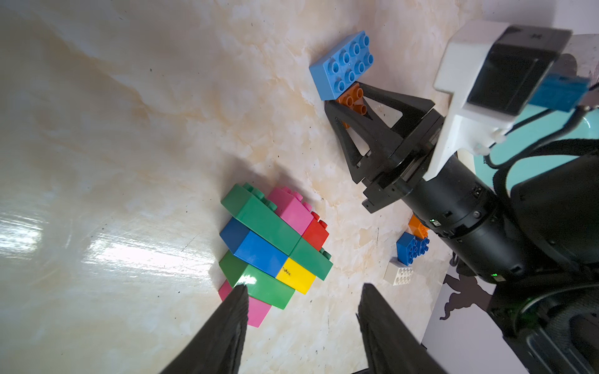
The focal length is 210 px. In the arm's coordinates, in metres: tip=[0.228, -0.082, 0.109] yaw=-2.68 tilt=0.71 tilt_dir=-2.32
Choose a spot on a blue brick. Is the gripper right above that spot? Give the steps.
Blue brick: at (342, 65)
Going straight down, the gripper lands at: (239, 236)
Gap right in the picture ≈ 0.104 m
Gap up in the picture ≈ 0.120 m
Picture right, in the arm's axes = (cos(yaw), sin(yaw)) = (cos(-2.68), sin(-2.68)) = (-0.895, -0.445)
Picture up, in the arm's axes = (-sin(yaw), cos(yaw)) = (0.445, -0.895)
Move = gap right × picture right + gap up × picture up = 0.104 × (-0.895, -0.445) + 0.120 × (0.445, -0.895) = (-0.040, -0.154) m
New position = tip + move = (0.228, -0.082) + (-0.040, -0.154) = (0.188, -0.236) m
Distance to move = √((-0.040)² + (-0.154)²) = 0.159 m
Lined up (within 0.02 m)? 0.159 ≥ 0.02, so no
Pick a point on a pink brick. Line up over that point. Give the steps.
Pink brick: at (292, 211)
Going straight down, the gripper lands at: (239, 236)
Gap right in the picture ≈ 0.042 m
Gap up in the picture ≈ 0.009 m
Picture right, in the arm's axes = (cos(yaw), sin(yaw)) = (cos(-2.68), sin(-2.68)) = (-0.895, -0.445)
Picture up, in the arm's axes = (-sin(yaw), cos(yaw)) = (0.445, -0.895)
Move = gap right × picture right + gap up × picture up = 0.042 × (-0.895, -0.445) + 0.009 × (0.445, -0.895) = (-0.034, -0.027) m
New position = tip + move = (0.228, -0.082) + (-0.034, -0.027) = (0.194, -0.109) m
Distance to move = √((-0.034)² + (-0.027)²) = 0.043 m
Lined up before the move (within 0.02 m)? 0.043 ≥ 0.02, so no
